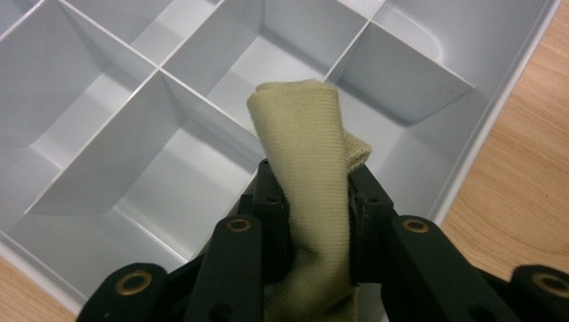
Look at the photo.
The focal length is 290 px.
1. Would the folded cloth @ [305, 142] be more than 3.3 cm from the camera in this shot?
Yes.
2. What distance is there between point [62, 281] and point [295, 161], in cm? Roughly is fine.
Roughly 8 cm in a straight line.
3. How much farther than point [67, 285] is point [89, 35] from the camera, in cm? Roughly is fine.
Around 7 cm deeper.
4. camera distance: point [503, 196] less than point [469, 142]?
No.
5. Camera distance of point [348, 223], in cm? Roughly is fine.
Point [348, 223] sits about 8 cm away.
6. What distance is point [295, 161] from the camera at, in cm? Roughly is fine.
8 cm.
